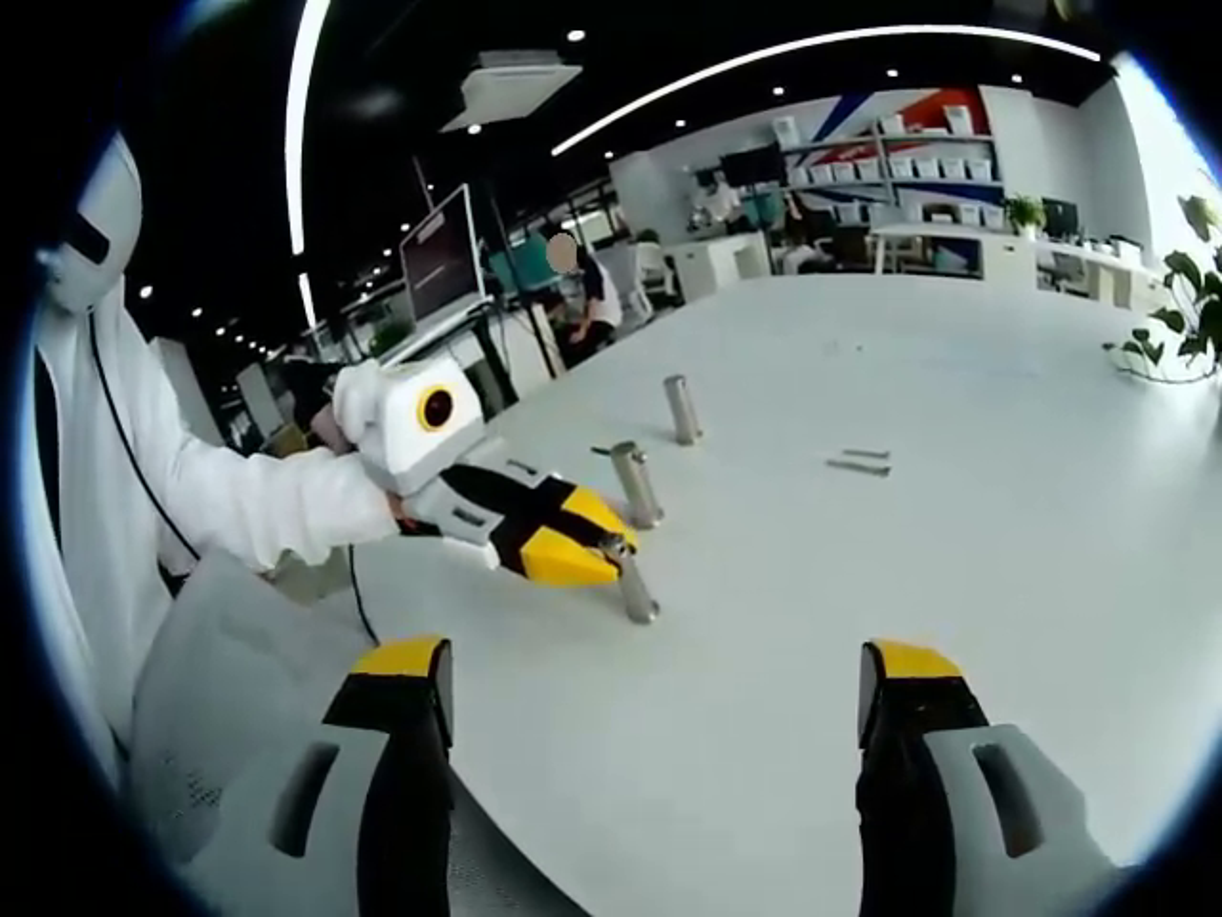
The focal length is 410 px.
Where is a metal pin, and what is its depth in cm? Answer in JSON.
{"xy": [690, 430], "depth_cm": 37.1}
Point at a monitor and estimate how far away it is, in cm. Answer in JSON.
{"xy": [440, 253], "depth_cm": 69.1}
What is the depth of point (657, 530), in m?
0.290
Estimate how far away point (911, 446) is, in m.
0.274
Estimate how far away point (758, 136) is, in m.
3.732
